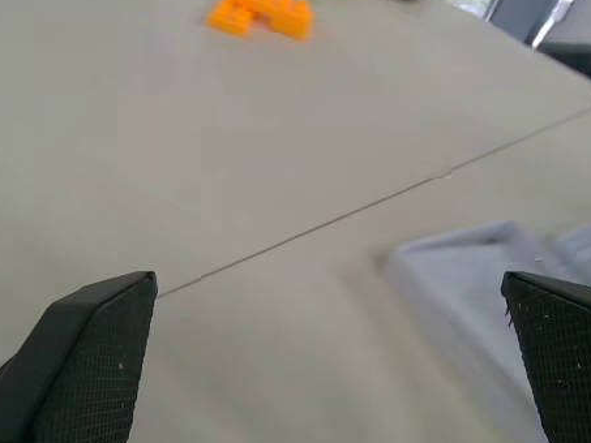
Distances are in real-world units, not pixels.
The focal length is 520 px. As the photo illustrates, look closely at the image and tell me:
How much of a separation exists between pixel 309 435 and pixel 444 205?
17.1cm

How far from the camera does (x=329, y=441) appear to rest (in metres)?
0.176

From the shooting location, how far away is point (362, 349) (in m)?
0.209

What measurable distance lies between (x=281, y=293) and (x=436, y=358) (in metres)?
0.071

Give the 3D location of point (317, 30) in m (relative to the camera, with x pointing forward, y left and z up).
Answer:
(0.443, -0.019, 0.162)

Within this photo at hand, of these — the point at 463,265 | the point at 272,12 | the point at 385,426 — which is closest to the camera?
the point at 385,426

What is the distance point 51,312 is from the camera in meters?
0.072

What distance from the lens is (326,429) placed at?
179 millimetres

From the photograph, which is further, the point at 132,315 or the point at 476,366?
the point at 476,366

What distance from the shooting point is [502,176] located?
347 millimetres

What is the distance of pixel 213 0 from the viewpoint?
429mm

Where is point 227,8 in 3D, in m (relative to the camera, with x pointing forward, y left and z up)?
(0.405, 0.053, 0.166)

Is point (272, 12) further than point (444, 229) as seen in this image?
Yes

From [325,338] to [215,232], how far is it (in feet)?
0.230

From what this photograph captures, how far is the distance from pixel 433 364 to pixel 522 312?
0.416 feet

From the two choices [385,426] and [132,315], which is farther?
[385,426]

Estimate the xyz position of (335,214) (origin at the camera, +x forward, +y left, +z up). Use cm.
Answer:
(26.8, -2.1, 0.3)

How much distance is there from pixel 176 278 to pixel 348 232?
9.2 cm

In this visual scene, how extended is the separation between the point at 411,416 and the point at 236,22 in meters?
0.312

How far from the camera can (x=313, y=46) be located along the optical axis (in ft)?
1.372

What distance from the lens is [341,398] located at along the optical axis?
0.190 m

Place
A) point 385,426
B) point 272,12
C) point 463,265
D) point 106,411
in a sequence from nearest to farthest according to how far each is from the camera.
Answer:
point 106,411 → point 385,426 → point 463,265 → point 272,12

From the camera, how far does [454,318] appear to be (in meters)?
0.233
